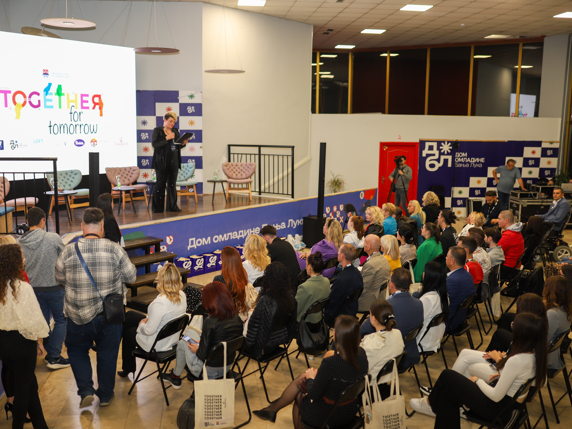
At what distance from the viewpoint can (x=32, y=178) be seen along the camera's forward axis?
7387 mm

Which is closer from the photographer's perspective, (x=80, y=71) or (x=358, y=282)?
(x=358, y=282)

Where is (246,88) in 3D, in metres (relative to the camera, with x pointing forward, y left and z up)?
(10.55, 0.92, 2.93)

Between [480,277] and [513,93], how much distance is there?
36.0 ft

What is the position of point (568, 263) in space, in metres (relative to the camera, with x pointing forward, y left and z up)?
(5.37, -3.28, -0.57)

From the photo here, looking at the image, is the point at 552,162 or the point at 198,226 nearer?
the point at 198,226

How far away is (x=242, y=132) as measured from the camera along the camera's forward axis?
10648 mm

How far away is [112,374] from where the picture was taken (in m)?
3.52

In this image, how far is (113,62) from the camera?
27.0 feet

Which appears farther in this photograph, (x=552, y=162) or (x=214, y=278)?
(x=552, y=162)

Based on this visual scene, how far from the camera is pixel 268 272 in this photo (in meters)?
3.34

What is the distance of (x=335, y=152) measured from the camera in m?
13.1

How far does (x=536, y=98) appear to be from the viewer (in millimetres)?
13347

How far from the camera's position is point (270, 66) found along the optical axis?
10.9 metres

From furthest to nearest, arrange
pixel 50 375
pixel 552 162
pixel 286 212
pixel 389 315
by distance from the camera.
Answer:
1. pixel 552 162
2. pixel 286 212
3. pixel 50 375
4. pixel 389 315

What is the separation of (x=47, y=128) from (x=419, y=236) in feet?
22.3

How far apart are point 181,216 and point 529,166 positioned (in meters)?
10.3

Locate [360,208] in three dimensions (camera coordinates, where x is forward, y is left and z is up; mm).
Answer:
(11131, -1813, 157)

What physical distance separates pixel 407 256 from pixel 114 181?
4942 mm

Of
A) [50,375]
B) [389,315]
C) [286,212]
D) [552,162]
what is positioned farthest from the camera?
[552,162]

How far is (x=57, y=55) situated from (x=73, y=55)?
0.90ft

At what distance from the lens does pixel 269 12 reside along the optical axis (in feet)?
34.2

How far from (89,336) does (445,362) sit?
297cm
